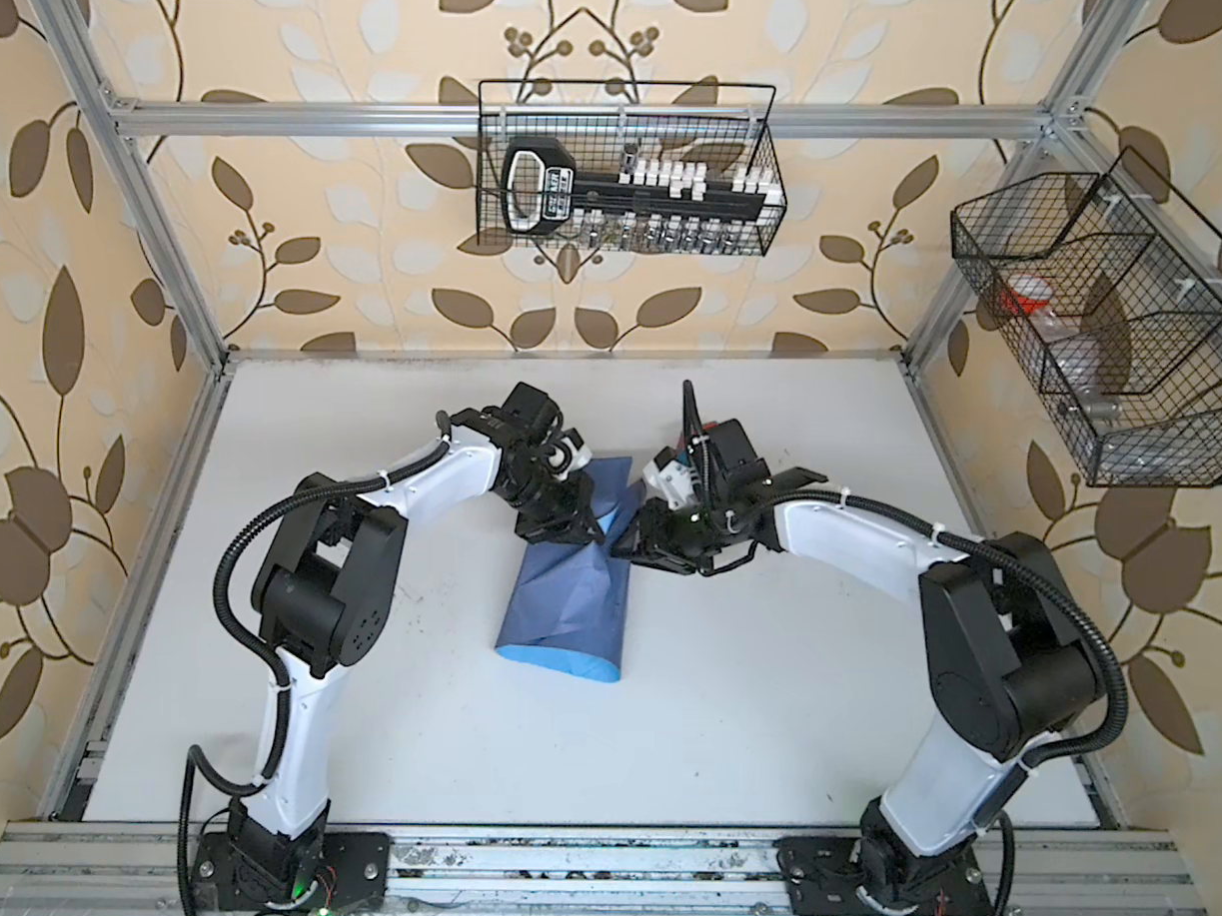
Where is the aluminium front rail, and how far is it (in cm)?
(39, 875), 76.4 cm
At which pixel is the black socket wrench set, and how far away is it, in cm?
(650, 205), 84.7 cm
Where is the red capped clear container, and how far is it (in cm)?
(1026, 293), 82.1 cm
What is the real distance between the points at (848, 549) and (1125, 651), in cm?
51.2
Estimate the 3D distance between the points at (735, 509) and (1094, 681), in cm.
29.1
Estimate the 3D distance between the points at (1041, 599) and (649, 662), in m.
0.479
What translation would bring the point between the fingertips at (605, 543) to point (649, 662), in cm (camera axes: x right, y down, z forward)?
5.3, 14.3, -1.8
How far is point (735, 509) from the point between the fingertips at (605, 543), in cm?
24.8
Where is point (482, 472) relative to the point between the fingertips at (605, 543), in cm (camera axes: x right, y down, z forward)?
-14.2, -10.2, -22.4
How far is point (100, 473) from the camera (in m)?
0.950
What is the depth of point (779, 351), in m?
1.246
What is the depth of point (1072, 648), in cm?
49.8
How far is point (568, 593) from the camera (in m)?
0.864
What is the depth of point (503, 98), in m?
0.926
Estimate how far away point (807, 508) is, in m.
0.640
